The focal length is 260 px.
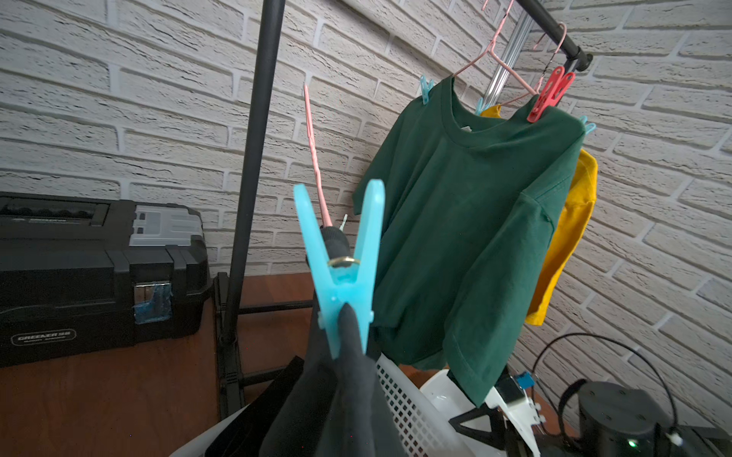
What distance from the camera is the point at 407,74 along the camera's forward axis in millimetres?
669

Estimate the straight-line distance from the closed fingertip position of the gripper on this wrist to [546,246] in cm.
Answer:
29.3

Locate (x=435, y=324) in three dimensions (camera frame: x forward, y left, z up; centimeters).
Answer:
(43.1, -12.6, -14.0)

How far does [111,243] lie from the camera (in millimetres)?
386

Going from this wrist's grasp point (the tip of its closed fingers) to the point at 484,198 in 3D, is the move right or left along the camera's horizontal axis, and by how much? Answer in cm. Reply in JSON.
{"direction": "right", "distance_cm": 17.3}

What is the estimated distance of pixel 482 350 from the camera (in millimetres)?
312

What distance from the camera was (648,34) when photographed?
56.4cm

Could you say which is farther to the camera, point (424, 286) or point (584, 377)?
point (584, 377)

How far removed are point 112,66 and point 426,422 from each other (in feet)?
2.398

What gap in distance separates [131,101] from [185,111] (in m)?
0.076

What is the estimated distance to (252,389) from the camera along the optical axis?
448 mm

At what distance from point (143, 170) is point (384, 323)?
0.544m

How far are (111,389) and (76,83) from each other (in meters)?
0.450

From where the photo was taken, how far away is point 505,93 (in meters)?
0.812

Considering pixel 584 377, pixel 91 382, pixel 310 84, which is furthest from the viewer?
pixel 584 377

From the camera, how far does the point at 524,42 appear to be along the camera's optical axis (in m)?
0.764

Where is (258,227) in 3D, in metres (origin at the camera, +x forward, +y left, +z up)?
(0.680, 0.269, 0.020)

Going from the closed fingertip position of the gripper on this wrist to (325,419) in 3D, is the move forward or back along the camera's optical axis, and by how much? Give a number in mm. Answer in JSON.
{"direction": "back", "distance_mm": 26}

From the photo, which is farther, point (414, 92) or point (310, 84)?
point (414, 92)

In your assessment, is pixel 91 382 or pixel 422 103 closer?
pixel 91 382

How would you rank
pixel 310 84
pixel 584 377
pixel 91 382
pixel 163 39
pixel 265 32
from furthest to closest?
pixel 584 377 > pixel 310 84 > pixel 163 39 > pixel 91 382 > pixel 265 32

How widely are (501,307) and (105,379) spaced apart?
0.584 m

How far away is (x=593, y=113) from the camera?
638mm

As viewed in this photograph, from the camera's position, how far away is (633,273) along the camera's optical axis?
58.1cm

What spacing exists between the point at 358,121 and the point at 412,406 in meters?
0.606

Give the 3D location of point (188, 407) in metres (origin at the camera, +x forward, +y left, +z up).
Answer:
(0.401, 0.268, -0.252)

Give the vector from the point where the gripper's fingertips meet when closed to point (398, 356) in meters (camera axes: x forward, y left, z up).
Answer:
(0.383, -0.070, -0.160)
